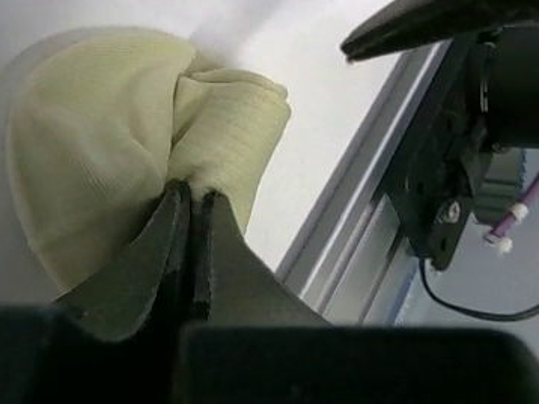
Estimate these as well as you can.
end effector tip to the pale cream sock at [127, 112] distance (centimetres): 2.9
